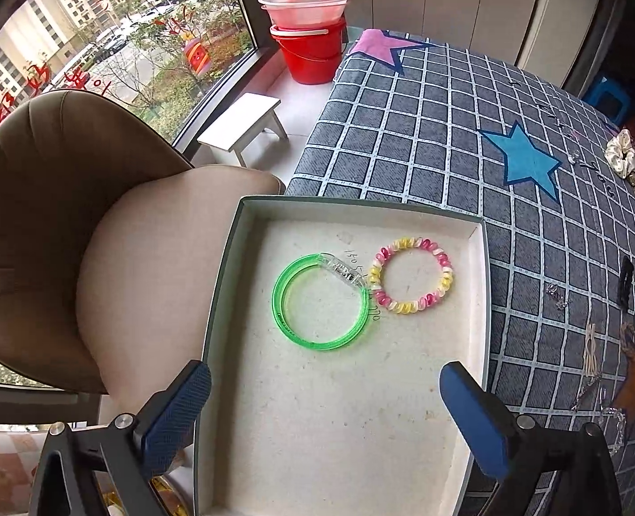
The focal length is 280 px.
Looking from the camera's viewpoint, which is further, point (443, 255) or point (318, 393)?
point (443, 255)

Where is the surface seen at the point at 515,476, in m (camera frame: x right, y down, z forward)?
(0.050, 0.053, 0.039)

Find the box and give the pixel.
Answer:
(486,291)

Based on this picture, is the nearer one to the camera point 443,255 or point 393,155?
point 443,255

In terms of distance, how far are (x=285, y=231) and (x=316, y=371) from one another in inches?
4.92

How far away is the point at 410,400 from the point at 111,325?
48.4 cm

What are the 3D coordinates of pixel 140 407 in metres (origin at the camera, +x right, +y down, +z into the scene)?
(-0.288, 0.231, 0.325)

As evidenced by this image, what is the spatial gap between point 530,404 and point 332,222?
25.2 cm

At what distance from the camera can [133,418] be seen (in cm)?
6.1

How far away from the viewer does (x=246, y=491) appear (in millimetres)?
170

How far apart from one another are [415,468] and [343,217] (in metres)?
0.22

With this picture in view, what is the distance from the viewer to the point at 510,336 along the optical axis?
0.19m

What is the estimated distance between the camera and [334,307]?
218 mm

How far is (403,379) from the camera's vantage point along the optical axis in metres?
0.19

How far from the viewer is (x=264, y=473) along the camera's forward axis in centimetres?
17.5

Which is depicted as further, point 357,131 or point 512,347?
point 357,131

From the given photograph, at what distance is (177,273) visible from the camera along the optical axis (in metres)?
0.39

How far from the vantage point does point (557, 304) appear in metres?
0.19
